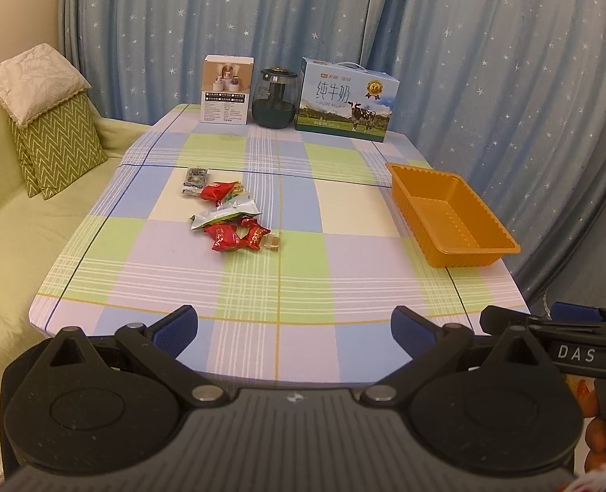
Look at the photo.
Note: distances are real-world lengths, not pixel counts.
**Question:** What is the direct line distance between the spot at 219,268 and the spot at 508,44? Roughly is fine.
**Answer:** Roughly 115 centimetres.

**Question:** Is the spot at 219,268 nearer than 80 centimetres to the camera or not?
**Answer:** yep

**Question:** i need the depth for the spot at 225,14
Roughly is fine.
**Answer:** The spot at 225,14 sits about 84 centimetres away.

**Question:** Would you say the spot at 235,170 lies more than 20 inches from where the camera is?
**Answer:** yep

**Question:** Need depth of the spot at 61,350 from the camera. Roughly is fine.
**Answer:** It's 7 centimetres away.

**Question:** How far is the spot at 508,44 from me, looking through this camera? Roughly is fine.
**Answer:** Somewhere near 67 centimetres.

